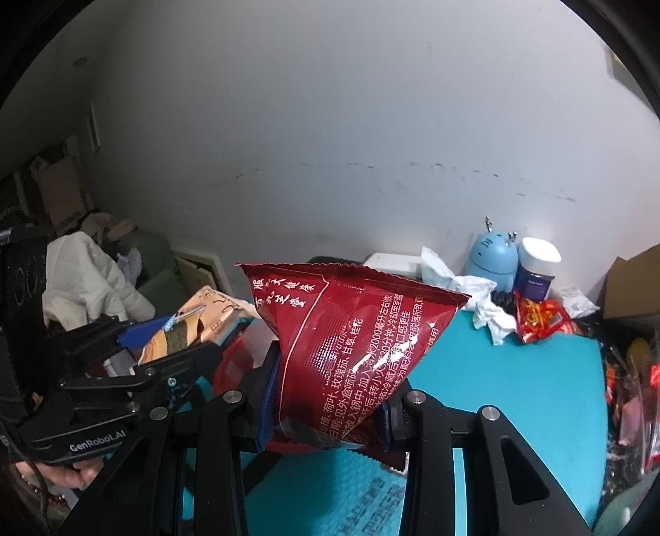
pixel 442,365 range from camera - 27.5 cm.
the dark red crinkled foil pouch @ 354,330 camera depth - 9.0 cm.
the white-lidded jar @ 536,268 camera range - 27.5 cm.
